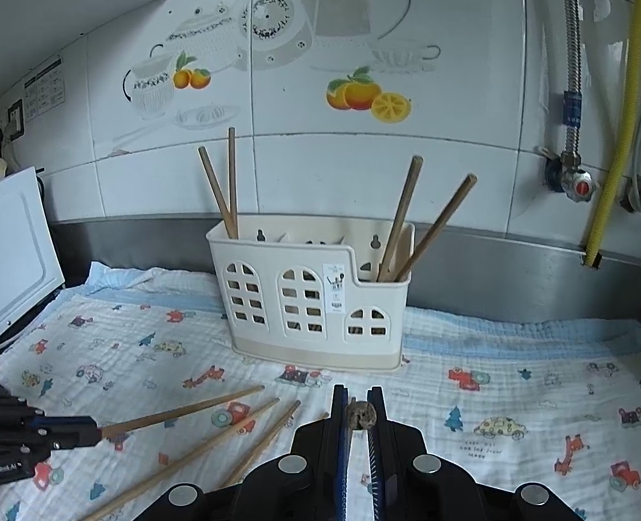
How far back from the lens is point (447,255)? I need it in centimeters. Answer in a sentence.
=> From the lens, point (447,255) is about 41.1 cm away.
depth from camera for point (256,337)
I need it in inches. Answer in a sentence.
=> Point (256,337) sits 14.6 in from the camera.
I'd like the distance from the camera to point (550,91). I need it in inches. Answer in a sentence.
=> From where the picture was taken, point (550,91) is about 12.4 in away.
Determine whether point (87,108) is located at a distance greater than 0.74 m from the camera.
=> nope
